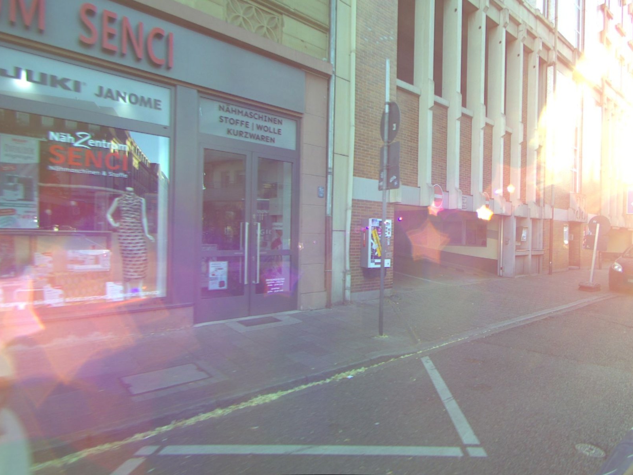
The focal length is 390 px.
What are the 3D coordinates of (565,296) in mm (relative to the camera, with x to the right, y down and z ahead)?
(6537, 1480, 10098)

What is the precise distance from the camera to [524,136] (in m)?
13.0

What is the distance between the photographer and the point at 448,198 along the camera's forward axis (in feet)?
34.9

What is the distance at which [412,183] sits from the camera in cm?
982

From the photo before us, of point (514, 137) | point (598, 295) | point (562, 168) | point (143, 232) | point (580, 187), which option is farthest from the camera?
point (580, 187)

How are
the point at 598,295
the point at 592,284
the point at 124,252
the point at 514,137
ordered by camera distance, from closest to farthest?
the point at 124,252 < the point at 598,295 < the point at 592,284 < the point at 514,137

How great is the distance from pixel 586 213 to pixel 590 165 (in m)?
2.44

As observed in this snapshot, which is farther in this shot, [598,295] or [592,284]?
[592,284]

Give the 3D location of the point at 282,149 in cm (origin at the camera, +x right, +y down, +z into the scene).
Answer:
(-61, -154, 711)

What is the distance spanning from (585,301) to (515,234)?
404 centimetres

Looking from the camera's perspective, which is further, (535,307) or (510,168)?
(510,168)

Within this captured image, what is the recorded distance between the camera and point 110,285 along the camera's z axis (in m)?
5.68

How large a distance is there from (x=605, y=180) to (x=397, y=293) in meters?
17.3

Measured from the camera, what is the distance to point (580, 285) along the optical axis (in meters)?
12.2

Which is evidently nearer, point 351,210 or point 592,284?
point 351,210

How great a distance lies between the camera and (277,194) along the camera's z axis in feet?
28.4

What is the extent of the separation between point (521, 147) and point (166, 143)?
11601 mm

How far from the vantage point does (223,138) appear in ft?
21.2

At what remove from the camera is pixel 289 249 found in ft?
23.8

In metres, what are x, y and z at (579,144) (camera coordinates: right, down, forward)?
(11.92, -4.07, 17.40)

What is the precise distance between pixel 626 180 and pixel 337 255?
71.5 feet

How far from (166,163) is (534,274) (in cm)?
1279

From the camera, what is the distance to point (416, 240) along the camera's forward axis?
16.7m
